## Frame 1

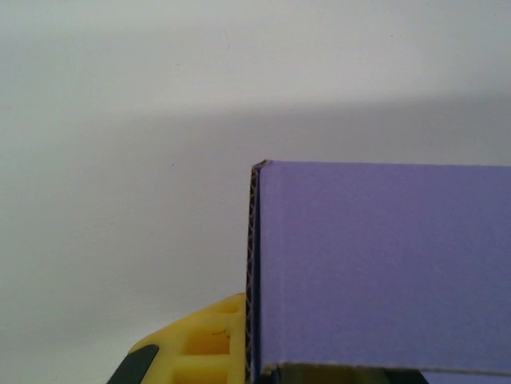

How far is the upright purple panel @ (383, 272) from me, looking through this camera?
Approximately 0.059 m.
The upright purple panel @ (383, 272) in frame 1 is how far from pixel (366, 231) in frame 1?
Approximately 0.009 m.
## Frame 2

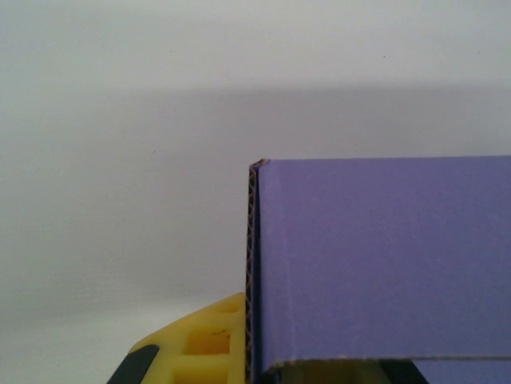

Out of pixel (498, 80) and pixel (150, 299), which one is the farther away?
Pixel (498, 80).
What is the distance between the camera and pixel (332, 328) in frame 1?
Approximately 0.052 m.
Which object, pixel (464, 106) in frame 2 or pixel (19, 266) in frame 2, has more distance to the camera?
Pixel (464, 106) in frame 2.
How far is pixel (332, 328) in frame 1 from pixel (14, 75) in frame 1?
Approximately 0.243 m.
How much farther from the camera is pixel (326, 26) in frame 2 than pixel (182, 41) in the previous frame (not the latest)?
0.038 m.
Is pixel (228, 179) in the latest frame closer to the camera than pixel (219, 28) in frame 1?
Yes.
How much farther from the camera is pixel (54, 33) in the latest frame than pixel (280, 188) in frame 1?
0.130 m.
